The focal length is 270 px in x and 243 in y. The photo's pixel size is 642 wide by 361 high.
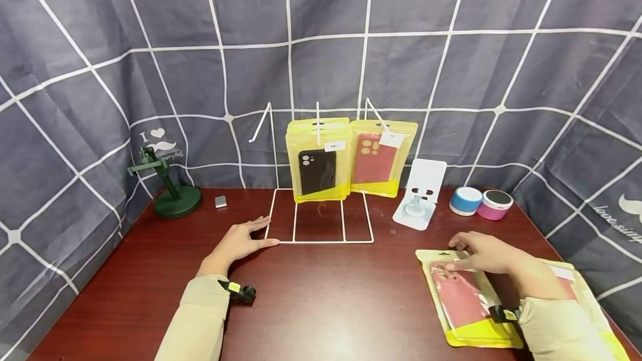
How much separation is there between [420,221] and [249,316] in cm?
45.7

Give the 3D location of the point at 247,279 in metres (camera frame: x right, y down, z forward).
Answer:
(-0.153, 0.229, 0.538)

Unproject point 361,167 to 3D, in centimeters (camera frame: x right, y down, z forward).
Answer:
(8.8, -3.2, 58.3)

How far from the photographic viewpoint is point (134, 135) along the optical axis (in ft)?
2.127

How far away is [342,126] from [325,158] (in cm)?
7.5

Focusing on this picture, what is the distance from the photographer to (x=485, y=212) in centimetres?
67.4

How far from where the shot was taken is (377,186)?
0.612m

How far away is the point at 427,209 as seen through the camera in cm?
70.2

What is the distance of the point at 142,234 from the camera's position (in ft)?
2.087

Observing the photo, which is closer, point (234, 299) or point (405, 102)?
point (234, 299)

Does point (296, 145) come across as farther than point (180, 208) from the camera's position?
No

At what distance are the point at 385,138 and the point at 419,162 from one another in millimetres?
159

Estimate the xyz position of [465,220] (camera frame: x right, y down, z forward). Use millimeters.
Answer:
(356, 109, 679)

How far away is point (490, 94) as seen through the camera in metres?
0.608

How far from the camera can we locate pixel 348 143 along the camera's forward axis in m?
0.507

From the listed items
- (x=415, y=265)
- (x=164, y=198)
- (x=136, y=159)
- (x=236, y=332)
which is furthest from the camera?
(x=164, y=198)

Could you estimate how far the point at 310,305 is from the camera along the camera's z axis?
1.642ft

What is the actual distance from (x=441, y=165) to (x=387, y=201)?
0.180 metres

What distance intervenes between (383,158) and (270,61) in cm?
32.5

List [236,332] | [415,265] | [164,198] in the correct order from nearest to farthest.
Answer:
1. [236,332]
2. [415,265]
3. [164,198]

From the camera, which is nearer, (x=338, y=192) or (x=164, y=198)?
(x=338, y=192)

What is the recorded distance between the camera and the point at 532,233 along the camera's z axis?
2.109 ft

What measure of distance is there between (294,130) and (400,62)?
281 mm
